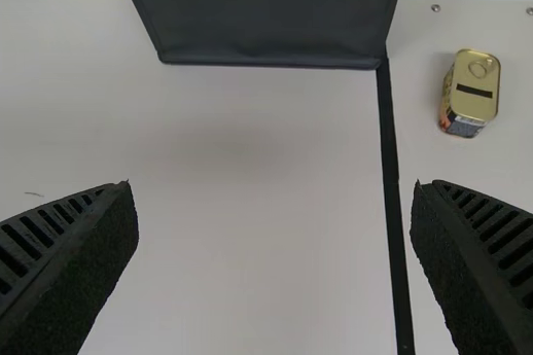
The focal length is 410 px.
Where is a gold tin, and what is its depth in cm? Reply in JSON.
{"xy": [470, 91], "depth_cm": 47.4}
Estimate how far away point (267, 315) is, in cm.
41.0
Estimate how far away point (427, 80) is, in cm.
53.8
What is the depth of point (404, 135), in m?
0.502
